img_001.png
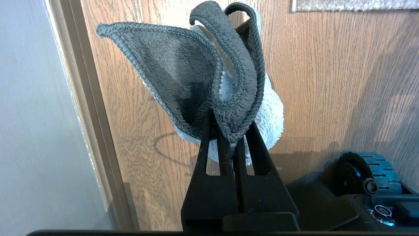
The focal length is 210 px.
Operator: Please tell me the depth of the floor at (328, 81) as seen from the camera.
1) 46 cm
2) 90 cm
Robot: 1)
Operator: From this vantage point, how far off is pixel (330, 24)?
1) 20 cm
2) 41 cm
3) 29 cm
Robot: 2)
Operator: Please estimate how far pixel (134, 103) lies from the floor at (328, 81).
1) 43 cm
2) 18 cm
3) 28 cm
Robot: 1)
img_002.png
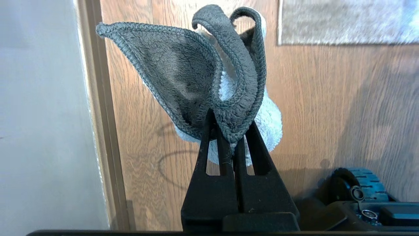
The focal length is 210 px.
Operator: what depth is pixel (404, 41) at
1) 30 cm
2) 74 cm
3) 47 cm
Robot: 3)
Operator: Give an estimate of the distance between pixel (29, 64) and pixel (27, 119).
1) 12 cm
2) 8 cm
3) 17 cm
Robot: 2)
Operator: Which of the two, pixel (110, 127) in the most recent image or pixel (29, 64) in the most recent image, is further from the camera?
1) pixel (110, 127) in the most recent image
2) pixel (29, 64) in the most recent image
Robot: 1)
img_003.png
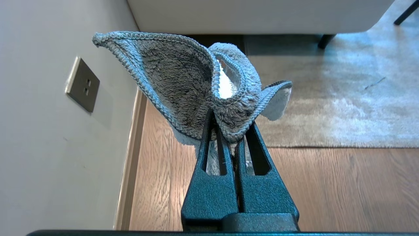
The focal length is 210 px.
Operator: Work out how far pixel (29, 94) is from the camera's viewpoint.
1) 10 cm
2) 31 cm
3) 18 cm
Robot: 2)
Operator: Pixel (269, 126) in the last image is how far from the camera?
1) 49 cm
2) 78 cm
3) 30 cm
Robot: 2)
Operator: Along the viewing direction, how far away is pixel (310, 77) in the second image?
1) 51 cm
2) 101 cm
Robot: 1)
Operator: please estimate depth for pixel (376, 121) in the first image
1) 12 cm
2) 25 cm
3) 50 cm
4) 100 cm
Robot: 3)
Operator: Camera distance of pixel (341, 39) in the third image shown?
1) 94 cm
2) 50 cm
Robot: 1)
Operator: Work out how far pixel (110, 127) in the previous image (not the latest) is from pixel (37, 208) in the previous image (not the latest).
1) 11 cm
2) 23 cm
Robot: 2)
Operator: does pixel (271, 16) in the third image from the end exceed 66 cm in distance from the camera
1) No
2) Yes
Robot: 1)
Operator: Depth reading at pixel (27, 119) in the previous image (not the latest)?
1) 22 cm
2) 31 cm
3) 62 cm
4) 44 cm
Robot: 2)
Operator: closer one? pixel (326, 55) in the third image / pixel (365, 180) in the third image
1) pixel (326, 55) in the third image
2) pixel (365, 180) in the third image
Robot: 2)
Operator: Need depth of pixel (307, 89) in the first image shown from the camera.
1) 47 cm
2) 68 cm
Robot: 1)
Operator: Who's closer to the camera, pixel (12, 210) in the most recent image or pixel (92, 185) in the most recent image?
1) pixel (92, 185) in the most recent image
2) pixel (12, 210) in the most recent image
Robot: 2)
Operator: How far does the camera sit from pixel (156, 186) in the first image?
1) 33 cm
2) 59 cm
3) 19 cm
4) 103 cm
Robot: 2)
